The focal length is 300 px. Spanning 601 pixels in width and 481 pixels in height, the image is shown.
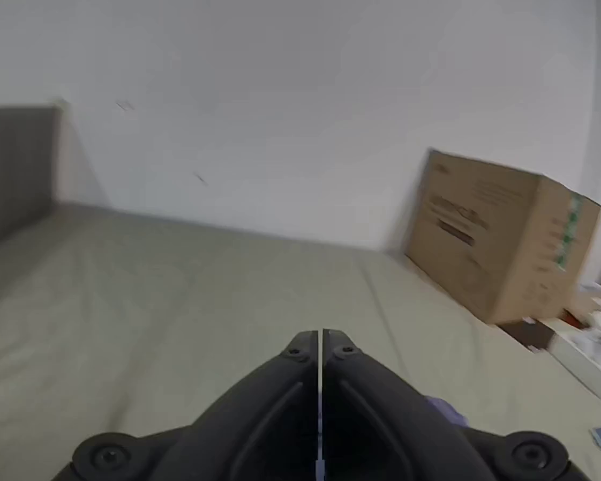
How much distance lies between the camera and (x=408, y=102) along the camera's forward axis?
3.709 feet

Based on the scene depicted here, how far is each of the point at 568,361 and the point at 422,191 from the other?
0.914 m

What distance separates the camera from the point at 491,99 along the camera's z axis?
1193 mm

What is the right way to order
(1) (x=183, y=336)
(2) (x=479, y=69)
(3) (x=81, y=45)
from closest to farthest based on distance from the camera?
(1) (x=183, y=336) < (3) (x=81, y=45) < (2) (x=479, y=69)

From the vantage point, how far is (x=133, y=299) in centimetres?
60.2

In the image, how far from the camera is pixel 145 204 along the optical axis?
107.2 cm

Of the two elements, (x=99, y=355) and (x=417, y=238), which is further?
(x=417, y=238)

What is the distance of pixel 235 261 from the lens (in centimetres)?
92.1

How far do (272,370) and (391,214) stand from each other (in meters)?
1.292

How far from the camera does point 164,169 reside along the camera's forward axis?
1042mm

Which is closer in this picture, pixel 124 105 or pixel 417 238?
pixel 124 105

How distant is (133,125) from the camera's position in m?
0.956

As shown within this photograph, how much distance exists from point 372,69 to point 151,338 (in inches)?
45.53

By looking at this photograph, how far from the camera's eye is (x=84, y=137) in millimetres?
924

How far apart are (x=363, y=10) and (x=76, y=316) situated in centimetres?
134.3

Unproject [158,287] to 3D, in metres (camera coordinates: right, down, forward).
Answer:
(-0.338, 0.118, 0.677)

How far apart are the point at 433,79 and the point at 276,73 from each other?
0.685 meters

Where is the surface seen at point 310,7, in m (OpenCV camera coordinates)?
(0.028, -0.869, 0.916)

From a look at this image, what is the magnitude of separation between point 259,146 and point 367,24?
0.659 m

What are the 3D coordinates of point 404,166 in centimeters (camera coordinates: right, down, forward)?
(44.9, -31.5, 123.4)

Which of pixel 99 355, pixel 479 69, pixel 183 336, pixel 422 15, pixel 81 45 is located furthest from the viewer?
pixel 479 69

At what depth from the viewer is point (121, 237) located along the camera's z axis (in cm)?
86.9
